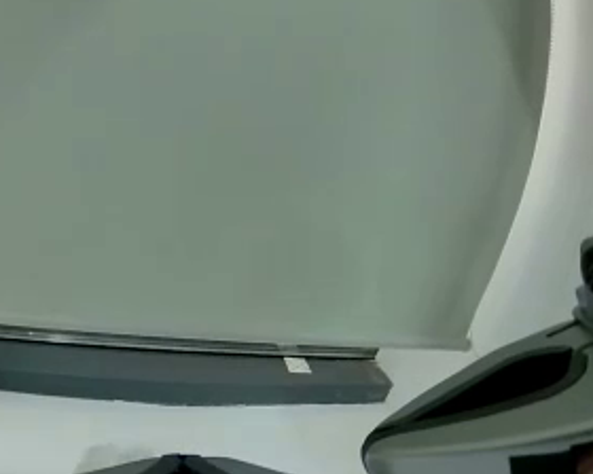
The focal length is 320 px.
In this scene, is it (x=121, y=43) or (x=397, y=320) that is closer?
(x=121, y=43)

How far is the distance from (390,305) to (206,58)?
28.9cm

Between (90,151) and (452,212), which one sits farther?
(452,212)

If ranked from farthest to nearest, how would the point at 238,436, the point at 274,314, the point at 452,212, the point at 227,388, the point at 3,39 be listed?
1. the point at 227,388
2. the point at 238,436
3. the point at 452,212
4. the point at 274,314
5. the point at 3,39

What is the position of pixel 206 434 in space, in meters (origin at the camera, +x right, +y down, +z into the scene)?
(-0.109, 0.273, 0.376)

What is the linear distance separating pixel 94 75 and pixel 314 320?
28.7 cm

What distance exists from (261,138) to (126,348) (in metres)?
0.378

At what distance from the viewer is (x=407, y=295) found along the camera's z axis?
0.357m

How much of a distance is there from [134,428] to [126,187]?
331 mm

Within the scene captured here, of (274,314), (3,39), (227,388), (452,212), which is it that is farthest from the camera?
(227,388)

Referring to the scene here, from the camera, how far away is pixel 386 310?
0.353m

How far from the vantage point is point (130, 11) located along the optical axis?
19.2 cm

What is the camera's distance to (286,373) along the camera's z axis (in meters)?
0.496

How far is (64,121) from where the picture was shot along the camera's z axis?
0.631 ft

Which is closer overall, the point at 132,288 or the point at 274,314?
the point at 132,288

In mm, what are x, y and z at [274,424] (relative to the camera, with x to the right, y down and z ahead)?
(-18, 279, 437)

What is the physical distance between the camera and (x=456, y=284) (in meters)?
0.381

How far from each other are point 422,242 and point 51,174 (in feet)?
1.129

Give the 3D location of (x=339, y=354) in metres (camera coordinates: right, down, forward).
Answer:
(0.088, 0.212, 0.588)

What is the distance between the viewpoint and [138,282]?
246 millimetres

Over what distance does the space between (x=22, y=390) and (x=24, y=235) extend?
295 millimetres

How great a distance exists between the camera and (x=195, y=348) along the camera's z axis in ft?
1.567

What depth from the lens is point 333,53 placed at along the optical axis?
0.839ft
